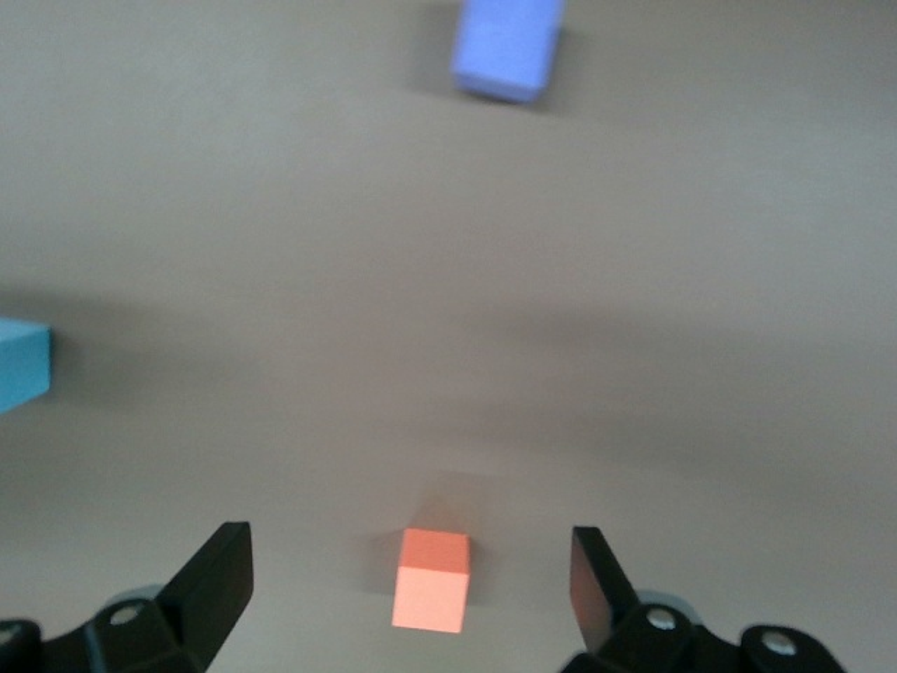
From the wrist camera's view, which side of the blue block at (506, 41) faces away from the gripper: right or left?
Right
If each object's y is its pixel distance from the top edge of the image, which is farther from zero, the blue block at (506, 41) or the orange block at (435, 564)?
The orange block
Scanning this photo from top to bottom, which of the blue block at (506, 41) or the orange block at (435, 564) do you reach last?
The orange block
